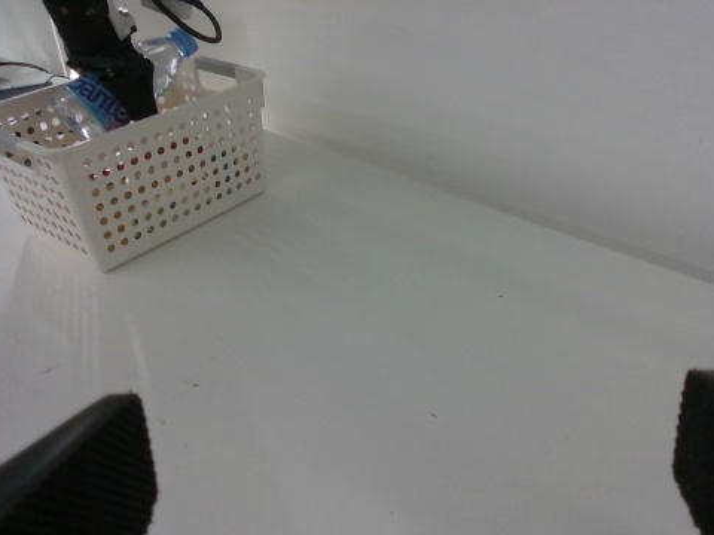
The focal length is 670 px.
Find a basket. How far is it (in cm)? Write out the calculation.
Location: (119, 190)
Edge pixels: (11, 199), (261, 124)
Size in pixels = √((261 − 11)² + (199 − 124)²) = 261 px
Physical size ≈ 28.1 cm
Depth = focal length × physical size ÷ size in pixels = 670 × 28.1 ÷ 261 = 72.1 cm
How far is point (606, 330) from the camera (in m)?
0.599
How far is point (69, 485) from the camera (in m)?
0.097
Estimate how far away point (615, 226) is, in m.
0.752
